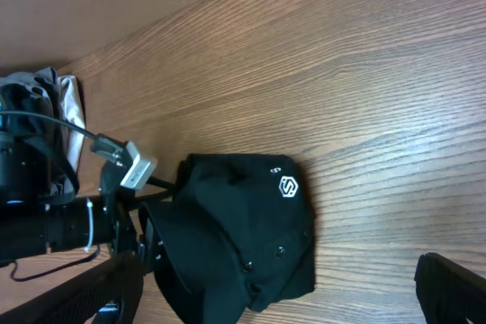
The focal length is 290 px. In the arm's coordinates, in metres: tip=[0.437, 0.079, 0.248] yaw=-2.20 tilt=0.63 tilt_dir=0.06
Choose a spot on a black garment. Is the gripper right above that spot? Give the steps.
Black garment: at (234, 224)
Going straight down, the gripper lands at: (375, 201)
Gap right in the image: about -0.143 m
Gap up in the image: about -0.026 m
Image right, in the arm's axes = (cos(yaw), sin(yaw)) = (cos(-2.20), sin(-2.20)) = (-0.589, -0.808)
Image up, in the arm's axes = (-sin(yaw), cos(yaw)) = (0.808, -0.589)
Move = gap right * image right + gap up * image up = -0.143 * (-0.589, -0.808) + (-0.026) * (0.808, -0.589) = (0.063, 0.131) m
New position = tip + move = (0.437, 0.079) + (0.063, 0.131) = (0.500, 0.210) m
Length of the move = sqrt(0.063^2 + 0.131^2) = 0.145 m
Lined up (within 0.02 m)? 0.145 >= 0.02, so no
